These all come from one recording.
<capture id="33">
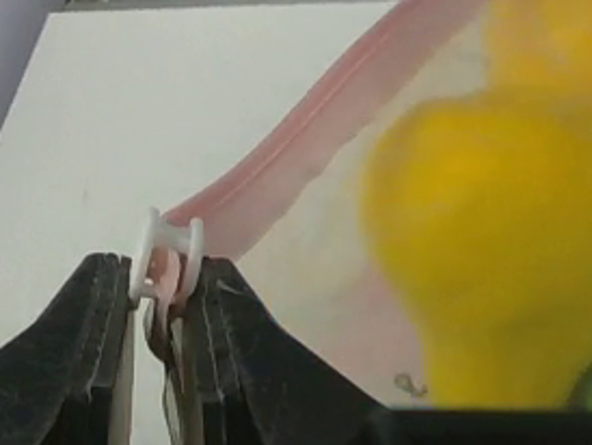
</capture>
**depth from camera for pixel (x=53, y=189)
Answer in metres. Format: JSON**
{"value_m": 0.785}

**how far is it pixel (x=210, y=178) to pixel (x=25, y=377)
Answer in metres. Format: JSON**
{"value_m": 0.580}

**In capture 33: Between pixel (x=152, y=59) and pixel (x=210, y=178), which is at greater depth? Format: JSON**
{"value": "pixel (x=152, y=59)"}

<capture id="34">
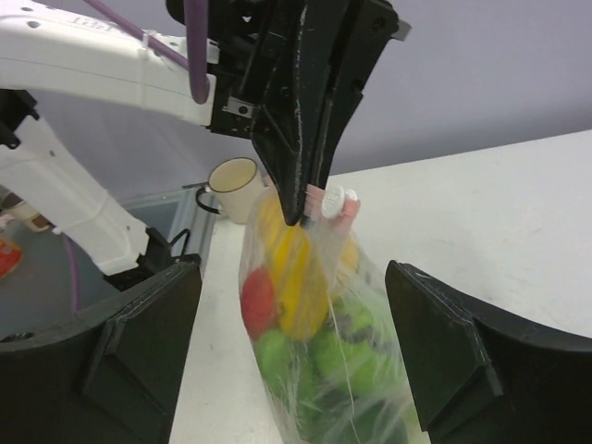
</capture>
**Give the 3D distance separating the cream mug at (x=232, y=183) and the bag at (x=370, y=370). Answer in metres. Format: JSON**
{"value_m": 0.462}

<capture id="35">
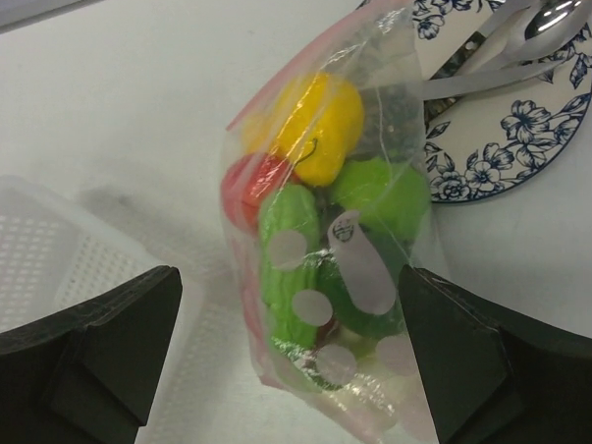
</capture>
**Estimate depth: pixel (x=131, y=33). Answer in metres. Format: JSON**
{"value_m": 0.465}

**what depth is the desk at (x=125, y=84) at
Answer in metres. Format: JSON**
{"value_m": 0.464}

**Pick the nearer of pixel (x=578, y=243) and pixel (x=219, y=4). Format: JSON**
{"value": "pixel (x=578, y=243)"}

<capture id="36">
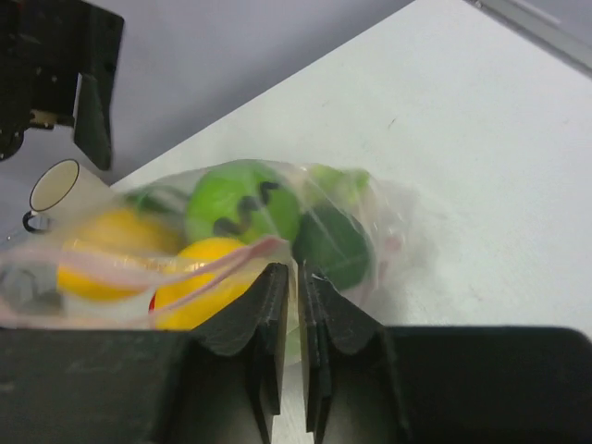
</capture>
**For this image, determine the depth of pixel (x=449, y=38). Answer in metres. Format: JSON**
{"value_m": 0.489}

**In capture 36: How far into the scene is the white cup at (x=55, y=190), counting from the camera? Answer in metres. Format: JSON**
{"value_m": 0.538}

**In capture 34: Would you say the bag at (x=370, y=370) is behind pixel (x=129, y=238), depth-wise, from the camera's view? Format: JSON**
{"value": false}

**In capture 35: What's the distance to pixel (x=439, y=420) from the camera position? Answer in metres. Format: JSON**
{"value_m": 0.110}

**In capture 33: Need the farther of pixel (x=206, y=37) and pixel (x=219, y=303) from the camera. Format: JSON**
{"value": "pixel (x=206, y=37)"}

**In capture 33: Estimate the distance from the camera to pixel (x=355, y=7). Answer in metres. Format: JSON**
{"value_m": 0.631}

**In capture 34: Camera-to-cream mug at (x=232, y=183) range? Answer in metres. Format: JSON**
{"value_m": 0.643}

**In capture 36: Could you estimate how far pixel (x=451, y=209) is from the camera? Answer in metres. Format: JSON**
{"value_m": 0.369}

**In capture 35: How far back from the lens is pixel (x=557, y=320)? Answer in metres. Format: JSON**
{"value_m": 0.320}

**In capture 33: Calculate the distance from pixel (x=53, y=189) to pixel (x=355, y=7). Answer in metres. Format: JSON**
{"value_m": 0.338}

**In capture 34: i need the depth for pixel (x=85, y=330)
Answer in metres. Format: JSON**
{"value_m": 0.076}

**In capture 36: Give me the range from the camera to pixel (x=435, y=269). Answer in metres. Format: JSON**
{"value_m": 0.346}

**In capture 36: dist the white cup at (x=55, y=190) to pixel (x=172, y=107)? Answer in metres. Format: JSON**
{"value_m": 0.218}

